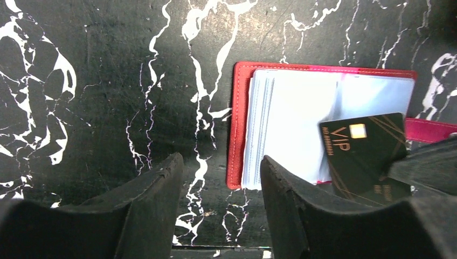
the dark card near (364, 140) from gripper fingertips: 10.6 cm
